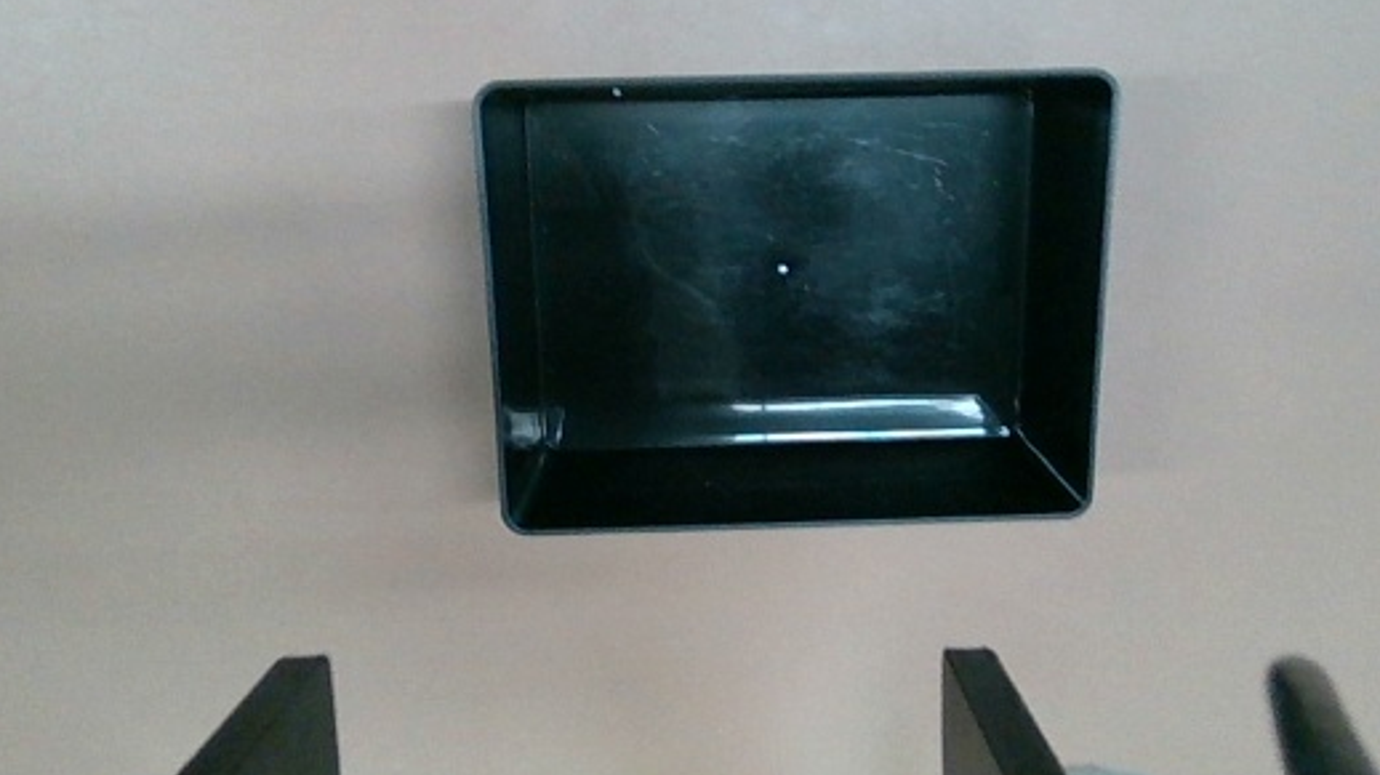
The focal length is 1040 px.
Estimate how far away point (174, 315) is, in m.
0.63
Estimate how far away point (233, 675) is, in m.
0.69
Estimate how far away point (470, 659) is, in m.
0.69
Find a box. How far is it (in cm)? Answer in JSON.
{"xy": [797, 296], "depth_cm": 63.5}
